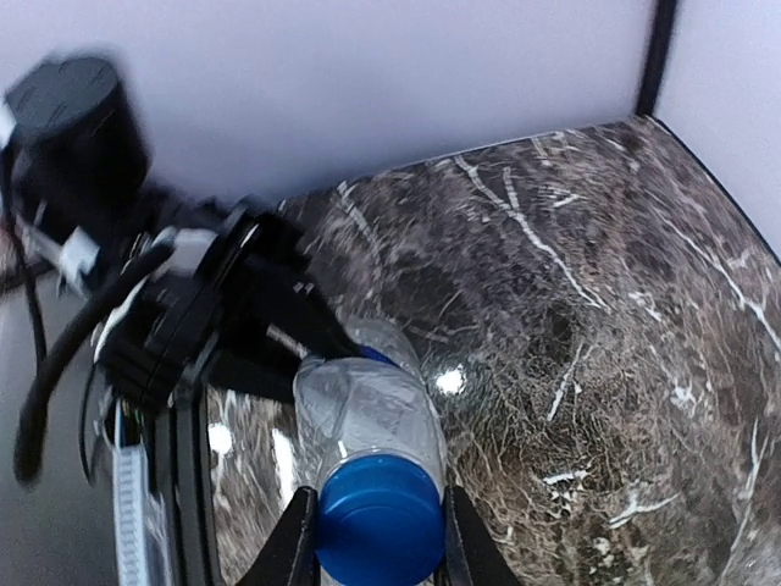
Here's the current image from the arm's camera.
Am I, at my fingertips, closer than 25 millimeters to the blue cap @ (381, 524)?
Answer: Yes
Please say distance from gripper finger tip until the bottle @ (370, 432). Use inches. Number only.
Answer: 1.1
